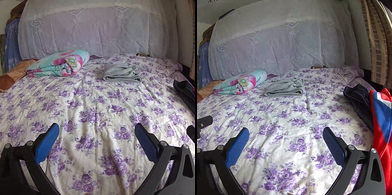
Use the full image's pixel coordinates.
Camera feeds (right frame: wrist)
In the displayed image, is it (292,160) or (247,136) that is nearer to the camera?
(247,136)

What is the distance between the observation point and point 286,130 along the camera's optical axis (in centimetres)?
25.8

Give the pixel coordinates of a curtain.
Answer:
[380,45]

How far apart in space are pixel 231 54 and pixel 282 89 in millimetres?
895

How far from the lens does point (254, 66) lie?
0.929 m

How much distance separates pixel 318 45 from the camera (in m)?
0.758

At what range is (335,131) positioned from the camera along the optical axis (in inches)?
9.33

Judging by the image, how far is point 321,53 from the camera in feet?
2.580

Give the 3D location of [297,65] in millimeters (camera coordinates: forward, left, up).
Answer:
(867, -37, 313)

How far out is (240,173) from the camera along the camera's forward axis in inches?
4.51

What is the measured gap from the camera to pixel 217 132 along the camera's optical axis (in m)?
0.228

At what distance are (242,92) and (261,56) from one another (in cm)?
50.1

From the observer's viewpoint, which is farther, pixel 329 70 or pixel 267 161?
pixel 329 70

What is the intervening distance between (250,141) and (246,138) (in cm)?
15.2

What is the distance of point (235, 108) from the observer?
1.329 feet

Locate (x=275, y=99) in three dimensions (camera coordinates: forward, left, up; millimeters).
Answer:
(501, 106, -11)

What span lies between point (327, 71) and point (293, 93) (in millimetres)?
468

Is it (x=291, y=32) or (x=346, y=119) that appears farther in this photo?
(x=291, y=32)
